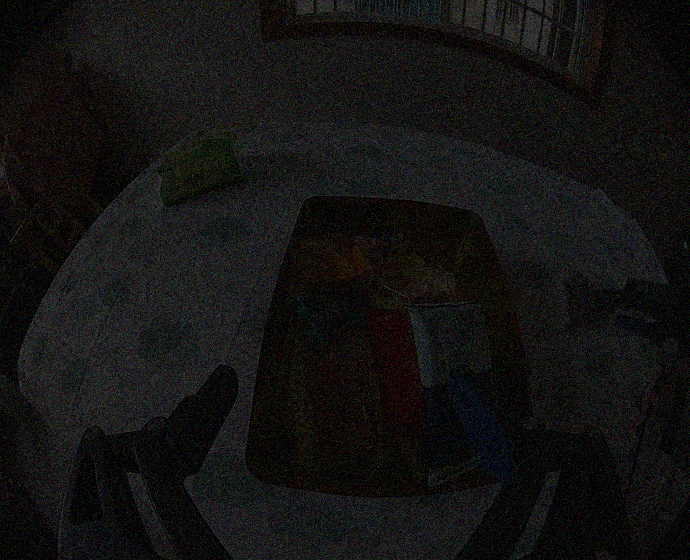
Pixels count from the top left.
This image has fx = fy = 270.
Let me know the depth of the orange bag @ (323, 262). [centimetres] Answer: 21.3 cm
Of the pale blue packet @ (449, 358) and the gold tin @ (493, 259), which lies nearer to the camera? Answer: The pale blue packet
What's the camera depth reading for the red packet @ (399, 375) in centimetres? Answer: 18.2 cm
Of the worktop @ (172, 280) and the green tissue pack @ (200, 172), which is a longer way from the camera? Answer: The green tissue pack
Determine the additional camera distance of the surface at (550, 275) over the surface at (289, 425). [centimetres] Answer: 8.2 cm
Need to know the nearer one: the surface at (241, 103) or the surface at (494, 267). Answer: The surface at (494, 267)
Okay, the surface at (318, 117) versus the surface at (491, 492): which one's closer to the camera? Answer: The surface at (491, 492)
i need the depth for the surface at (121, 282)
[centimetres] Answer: 24.8 cm
